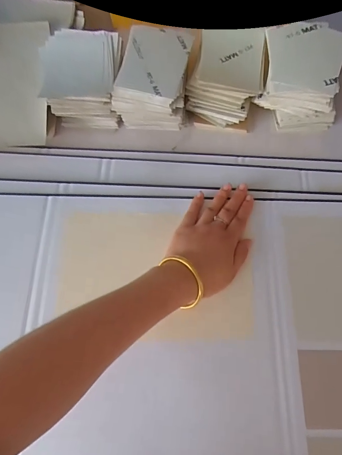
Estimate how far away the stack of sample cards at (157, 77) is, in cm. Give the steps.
Endpoints: (152, 26), (152, 129)
Physical size ≈ 14.8 cm
Size in pixels = 129 − 26 = 103 px
Focal length ≈ 300 px
Depth = focal length × physical size / size in pixels = 300 × 14.8 / 103 = 43.1 cm
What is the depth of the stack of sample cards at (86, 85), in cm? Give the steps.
Endpoints: (83, 30), (83, 128)
Physical size ≈ 14.4 cm
Size in pixels = 128 − 30 = 98 px
Depth = focal length × physical size / size in pixels = 300 × 14.4 / 98 = 44.1 cm
